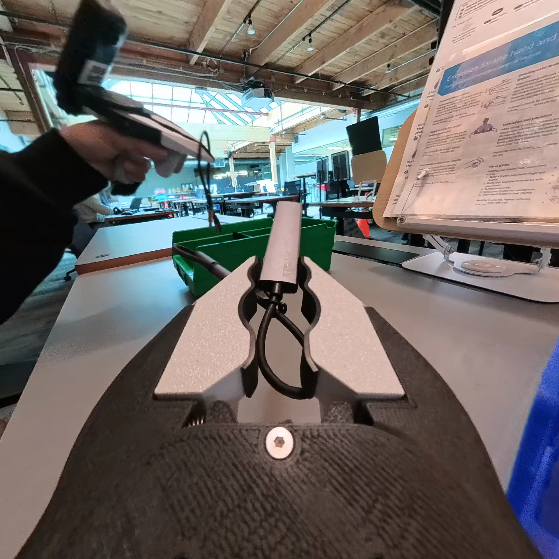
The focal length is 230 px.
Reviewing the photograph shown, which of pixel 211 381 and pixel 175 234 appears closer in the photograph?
pixel 211 381

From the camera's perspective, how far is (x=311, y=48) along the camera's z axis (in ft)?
14.289

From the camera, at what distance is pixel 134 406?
60 millimetres

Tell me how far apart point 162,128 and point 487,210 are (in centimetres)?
44.0

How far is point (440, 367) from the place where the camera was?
0.740ft

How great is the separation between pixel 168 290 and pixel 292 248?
396 mm

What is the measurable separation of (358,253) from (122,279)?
1.908 feet

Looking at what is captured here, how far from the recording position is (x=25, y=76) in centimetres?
337.0

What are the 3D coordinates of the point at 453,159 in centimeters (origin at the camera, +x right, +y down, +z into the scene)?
(27.3, -18.8, 36.8)

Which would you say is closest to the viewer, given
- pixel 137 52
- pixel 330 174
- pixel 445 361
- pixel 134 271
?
pixel 445 361

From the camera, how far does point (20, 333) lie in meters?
1.836

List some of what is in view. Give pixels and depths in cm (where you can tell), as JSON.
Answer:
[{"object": "grey bar-shaped hub", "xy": [284, 238], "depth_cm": 15.5}, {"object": "bin", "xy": [314, 242], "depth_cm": 44.8}, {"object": "thick dark cable", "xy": [199, 260]}, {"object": "grey table", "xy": [424, 333], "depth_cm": 27.5}]

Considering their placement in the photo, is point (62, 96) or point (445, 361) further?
point (62, 96)

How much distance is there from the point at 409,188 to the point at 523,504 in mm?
412

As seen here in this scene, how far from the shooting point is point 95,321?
368mm

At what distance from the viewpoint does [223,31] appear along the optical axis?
400.6 cm

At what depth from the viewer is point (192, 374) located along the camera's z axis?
0.067m

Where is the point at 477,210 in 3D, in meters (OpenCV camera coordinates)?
(0.275, -0.095, 0.326)
